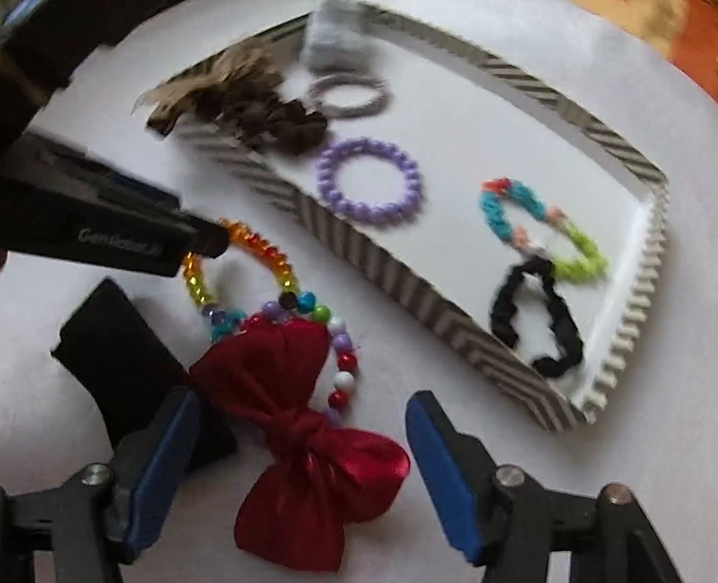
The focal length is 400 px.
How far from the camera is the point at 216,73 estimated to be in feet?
0.774

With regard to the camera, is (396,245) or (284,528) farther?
(396,245)

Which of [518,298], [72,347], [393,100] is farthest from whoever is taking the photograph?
[393,100]

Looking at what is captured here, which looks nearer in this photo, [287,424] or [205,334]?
[287,424]

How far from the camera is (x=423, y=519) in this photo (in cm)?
15.9

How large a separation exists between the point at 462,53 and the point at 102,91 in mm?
334

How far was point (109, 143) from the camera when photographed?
25.0cm

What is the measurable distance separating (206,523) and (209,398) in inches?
2.38

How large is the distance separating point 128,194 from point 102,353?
0.091 metres

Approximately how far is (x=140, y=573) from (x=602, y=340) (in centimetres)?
26.8

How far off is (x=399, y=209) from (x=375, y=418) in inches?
4.62

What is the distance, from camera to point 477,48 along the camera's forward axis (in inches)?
11.17

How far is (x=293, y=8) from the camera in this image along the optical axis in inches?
14.19

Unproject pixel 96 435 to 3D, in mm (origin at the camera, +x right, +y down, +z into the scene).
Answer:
(-129, 74, 158)

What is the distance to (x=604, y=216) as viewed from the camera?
25.1 centimetres

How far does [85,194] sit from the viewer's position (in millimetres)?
89

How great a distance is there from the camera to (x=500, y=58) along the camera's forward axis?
0.278 metres

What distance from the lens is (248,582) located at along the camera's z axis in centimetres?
13.8

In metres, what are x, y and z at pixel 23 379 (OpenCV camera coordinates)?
(-0.190, 0.052, 0.164)

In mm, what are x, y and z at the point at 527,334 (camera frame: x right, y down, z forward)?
(93, 23, 202)

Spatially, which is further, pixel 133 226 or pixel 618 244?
pixel 618 244

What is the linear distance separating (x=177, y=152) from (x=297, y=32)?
161 millimetres

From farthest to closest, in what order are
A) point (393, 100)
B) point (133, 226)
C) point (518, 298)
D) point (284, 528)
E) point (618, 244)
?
point (393, 100) → point (618, 244) → point (518, 298) → point (284, 528) → point (133, 226)
